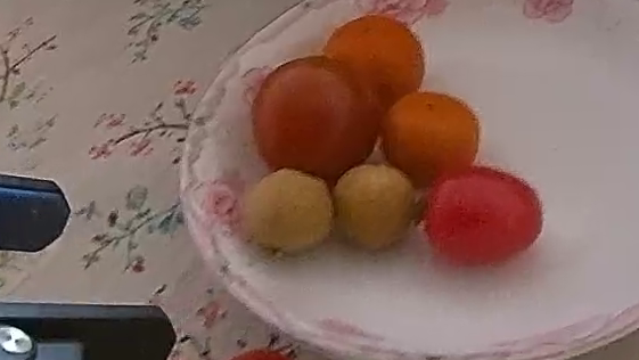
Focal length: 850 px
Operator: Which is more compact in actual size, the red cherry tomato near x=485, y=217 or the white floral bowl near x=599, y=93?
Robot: The red cherry tomato.
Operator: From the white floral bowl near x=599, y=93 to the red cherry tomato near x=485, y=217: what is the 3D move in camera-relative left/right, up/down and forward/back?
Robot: 4.6 cm to the left, 4.3 cm down and 5.3 cm back.
